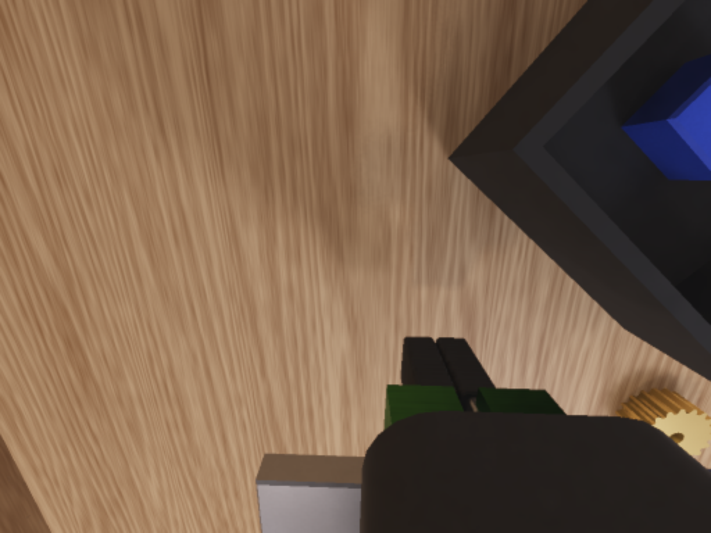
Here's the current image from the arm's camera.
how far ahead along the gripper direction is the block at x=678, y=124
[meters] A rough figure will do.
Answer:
Around 0.01 meters to go.
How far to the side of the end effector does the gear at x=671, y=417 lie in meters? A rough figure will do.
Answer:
For the gear at x=671, y=417: 0.11 meters right.
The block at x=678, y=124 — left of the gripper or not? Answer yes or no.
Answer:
No.
